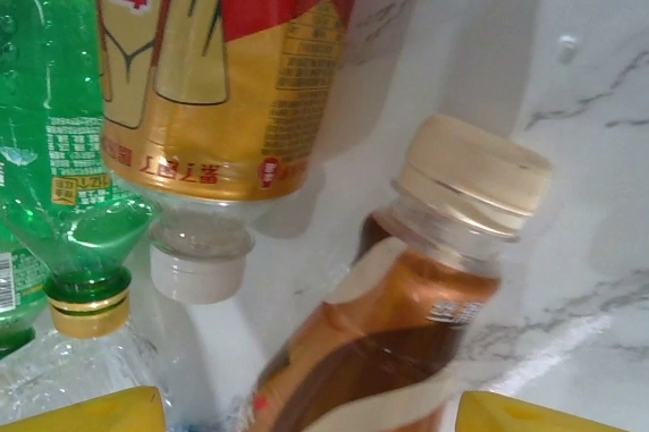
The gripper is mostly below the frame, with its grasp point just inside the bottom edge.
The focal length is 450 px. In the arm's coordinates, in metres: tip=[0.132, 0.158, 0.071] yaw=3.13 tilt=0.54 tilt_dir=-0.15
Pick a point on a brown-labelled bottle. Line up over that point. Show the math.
Brown-labelled bottle: pixel (337, 425)
Spot straight below the gripper: (348, 370)
Gap right in the image ≈ 0.000 m
Gap up in the image ≈ -0.013 m
Image right, in the arm's axes = (cos(yaw), sin(yaw)) = (cos(3.13), sin(3.13)) = (-1.000, 0.012)
Image up, in the arm's axes = (-sin(yaw), cos(yaw)) = (-0.012, -1.000)
Move = gap right × image right + gap up × image up = 0.000 × (-1.000, 0.012) + (-0.013) × (-0.012, -1.000) = (0.000, 0.013) m
New position = tip + move = (0.132, 0.158) + (0.000, 0.013) = (0.132, 0.171) m
Length of the move = √(0.000² + 0.013²) = 0.013 m
Lined up before moving (within 0.02 m)? 0.013 < 0.02, so yes
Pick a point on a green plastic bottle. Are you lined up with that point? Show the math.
Green plastic bottle: pixel (22, 22)
Spot straight below the gripper: (348, 370)
Gap right in the image ≈ -0.095 m
Gap up in the image ≈ 0.080 m
Image right, in the arm's axes = (cos(yaw), sin(yaw)) = (cos(3.13), sin(3.13)) = (-1.000, 0.012)
Image up, in the arm's axes = (-sin(yaw), cos(yaw)) = (-0.012, -1.000)
Move = gap right × image right + gap up × image up = -0.095 × (-1.000, 0.012) + 0.080 × (-0.012, -1.000) = (0.094, -0.081) m
New position = tip + move = (0.132, 0.158) + (0.094, -0.081) = (0.226, 0.077) m
Length of the move = √(0.094² + (-0.081)²) = 0.124 m
Lined up (within 0.02 m)? 0.124 ≥ 0.02, so no
